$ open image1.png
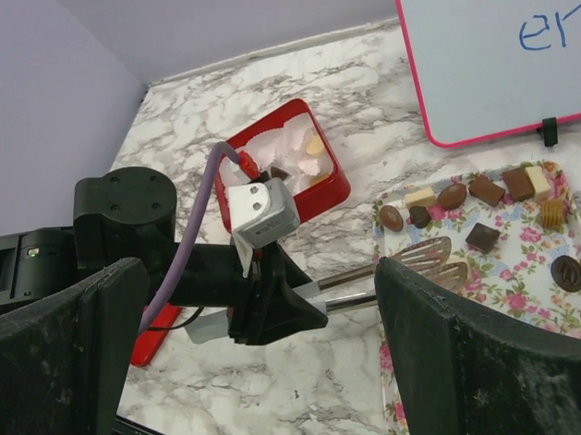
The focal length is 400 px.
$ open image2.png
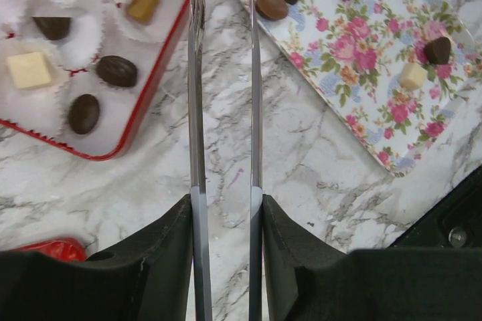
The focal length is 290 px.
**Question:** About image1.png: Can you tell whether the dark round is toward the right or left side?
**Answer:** Right

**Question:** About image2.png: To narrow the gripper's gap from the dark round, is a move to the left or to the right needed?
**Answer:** Left

